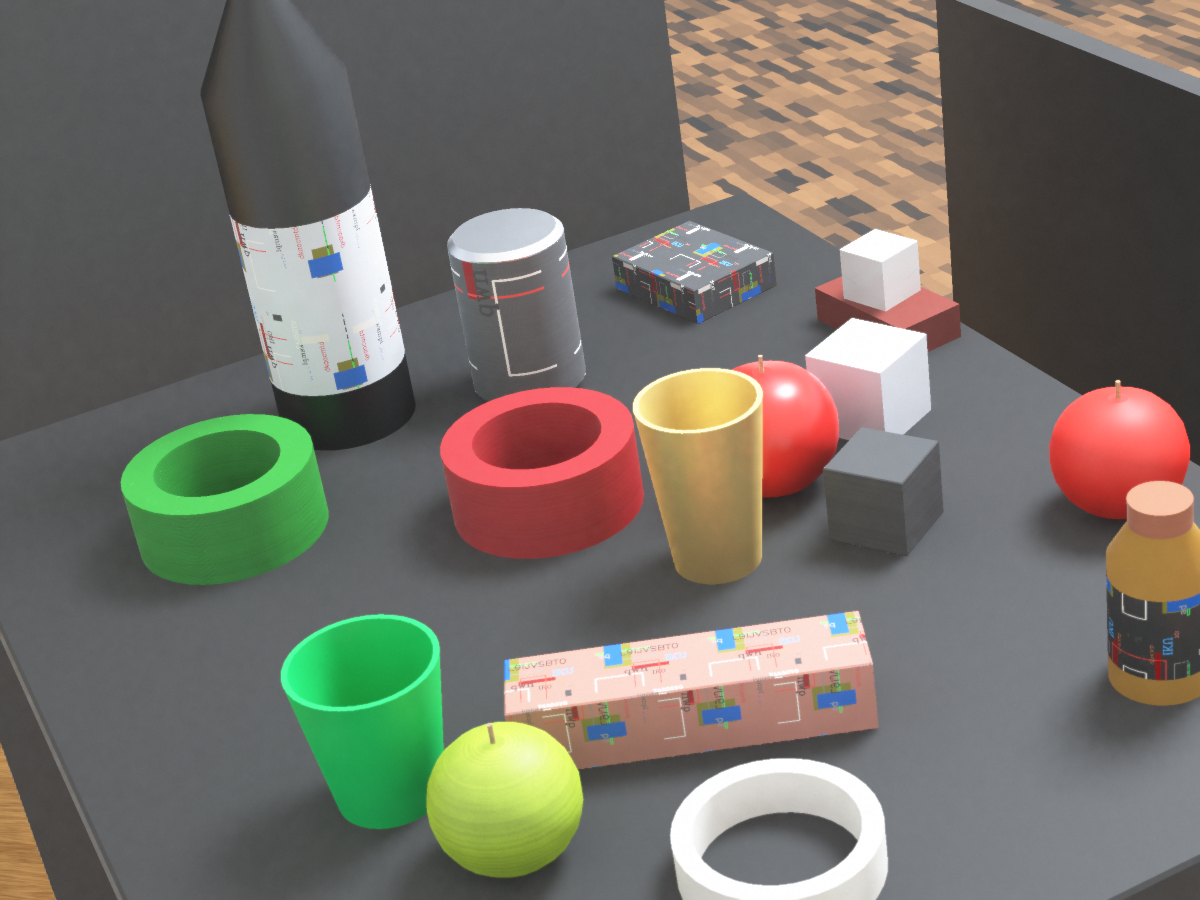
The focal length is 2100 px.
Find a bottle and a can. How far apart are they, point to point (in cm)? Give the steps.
Bottle: pixel (1155, 597), depth ≈ 97.5 cm
Can: pixel (516, 302), depth ≈ 130.6 cm
Gap in the image plane ≈ 34.8 cm
Depth gap = 130.6 - 97.5 = 33.1 cm
Distance = √(gap in the image plane² + depth gap²) = √(34.8² + 33.1²) = 48.0 cm
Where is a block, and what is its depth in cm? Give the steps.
Location: (874, 376)
Edge pixels: (821, 381), (928, 371)
Size in pixels = √((928 - 821)² + (381 - 371)²) = 107 px
True size ≈ 6.6 cm
Distance from the camera = focal length × true size / size in pixels = 2100 × 6.6 / 107 = 129.5 cm
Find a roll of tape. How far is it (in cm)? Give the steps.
Location: (778, 795)
Edge pixels: (672, 829), (884, 829)
Size in pixels = 884 - 672 = 212 px
True size ≈ 9.4 cm
Distance from the camera = focal length × true size / size in pixels = 2100 × 9.4 / 212 = 93.1 cm
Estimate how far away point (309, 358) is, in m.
1.301
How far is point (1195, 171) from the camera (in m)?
1.400
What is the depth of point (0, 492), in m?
1.346
